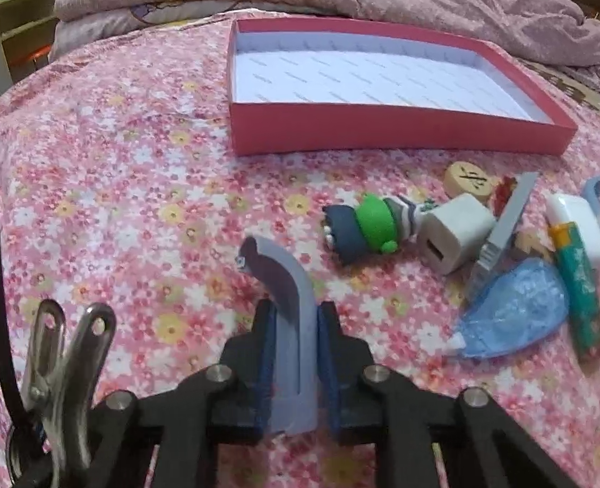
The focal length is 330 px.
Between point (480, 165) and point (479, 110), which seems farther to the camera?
point (479, 110)

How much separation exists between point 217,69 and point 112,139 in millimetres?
113

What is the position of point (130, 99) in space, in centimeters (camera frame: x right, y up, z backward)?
(-13.1, 11.0, -20.9)

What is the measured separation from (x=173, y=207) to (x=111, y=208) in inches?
1.44

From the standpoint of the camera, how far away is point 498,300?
12.3cm

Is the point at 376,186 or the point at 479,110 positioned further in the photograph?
the point at 479,110

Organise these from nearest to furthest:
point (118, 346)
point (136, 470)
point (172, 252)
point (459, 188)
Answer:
point (136, 470) < point (118, 346) < point (172, 252) < point (459, 188)

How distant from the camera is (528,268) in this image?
133 millimetres

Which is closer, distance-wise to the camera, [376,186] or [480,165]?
[376,186]

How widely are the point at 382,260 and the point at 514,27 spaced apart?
2.598 feet

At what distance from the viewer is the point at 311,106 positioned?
15.4cm

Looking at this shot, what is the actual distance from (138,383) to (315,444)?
0.227 ft

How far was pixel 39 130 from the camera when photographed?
0.556 ft

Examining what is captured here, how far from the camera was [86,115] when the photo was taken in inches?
7.73

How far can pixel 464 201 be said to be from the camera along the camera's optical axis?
137 mm

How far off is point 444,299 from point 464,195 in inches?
1.94

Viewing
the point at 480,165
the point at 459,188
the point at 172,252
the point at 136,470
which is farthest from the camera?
the point at 480,165

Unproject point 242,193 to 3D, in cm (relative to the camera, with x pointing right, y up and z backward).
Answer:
(-2.9, 2.5, -16.1)

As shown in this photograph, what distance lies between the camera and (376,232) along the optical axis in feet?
0.45

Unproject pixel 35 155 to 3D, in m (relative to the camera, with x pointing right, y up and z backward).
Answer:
(-0.167, 0.053, -0.149)

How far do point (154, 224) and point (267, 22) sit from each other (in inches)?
8.45

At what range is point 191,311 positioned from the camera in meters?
0.12

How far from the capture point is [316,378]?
10.2 cm
